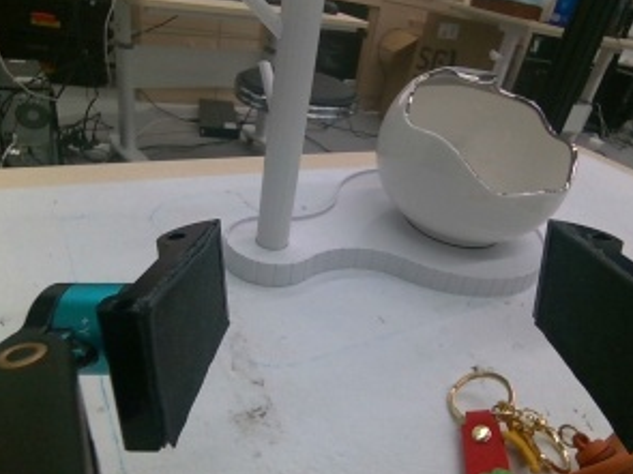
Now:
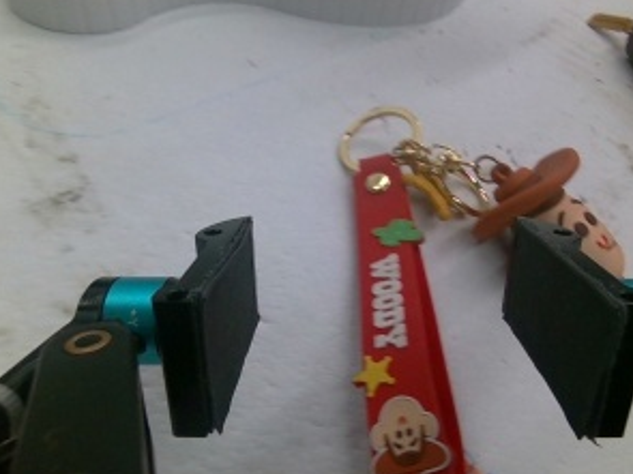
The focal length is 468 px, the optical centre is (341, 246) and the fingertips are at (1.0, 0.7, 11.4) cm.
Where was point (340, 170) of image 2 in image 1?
[449, 416]
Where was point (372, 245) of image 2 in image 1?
out of view
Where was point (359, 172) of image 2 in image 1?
[465, 422]
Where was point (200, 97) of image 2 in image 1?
[346, 343]
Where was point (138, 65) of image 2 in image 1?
[304, 313]
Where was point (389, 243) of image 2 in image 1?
out of view
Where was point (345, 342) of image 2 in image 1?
out of view
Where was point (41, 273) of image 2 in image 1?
[241, 471]
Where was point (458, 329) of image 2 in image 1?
out of view
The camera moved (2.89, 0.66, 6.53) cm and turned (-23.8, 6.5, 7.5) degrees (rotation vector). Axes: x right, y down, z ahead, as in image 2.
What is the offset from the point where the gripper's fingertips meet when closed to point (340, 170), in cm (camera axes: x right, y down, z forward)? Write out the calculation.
Same point in image 1: (449, 416)
Lens distortion: small
With the camera's turn undone = (449, 416) rotated by (23.8, -6.5, -7.5) degrees = (397, 203)
Parallax in x = 397 - 340 = 57 px
Pixels from centre = 397 - 341 = 56 px
Depth = (focal length * move right - pixels from centre * move ahead) / parallax = (468 * 2.89 - 56 * 6.53) / 57 = (1352.52 - 365.68) / 57 = 986.84 / 57 = 17.3 cm
Right of the camera = (x - centre x) * depth / focal length = (340 - 341) * 17.3 / 468 = 0.0 cm
Down from the camera = (y - centre y) * depth / focal length = (170 - 246) * 17.3 / 468 = -2.8 cm
Offset = (right, down, depth) - fingertips = (0.0, -2.8, 17.3) - (1.0, 0.7, 11.4) = (-1.0, -3.5, 5.9) cm
Between the fingers? no
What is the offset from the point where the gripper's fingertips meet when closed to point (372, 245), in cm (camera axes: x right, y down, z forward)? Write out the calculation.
Same point in image 1: out of view, so can't triangulate
Depth by eye ~ 13.8 cm
Right of the camera = (x - centre x) * depth / focal length = (372 - 341) * 13.8 / 468 = 0.9 cm
Down from the camera = (y - centre y) * depth / focal length = (245 - 246) * 13.8 / 468 = 0.0 cm
Offset = (right, down, depth) - fingertips = (0.9, 0.0, 13.8) - (1.0, 0.7, 11.4) = (-0.1, -0.7, 2.4) cm
Between the fingers? no
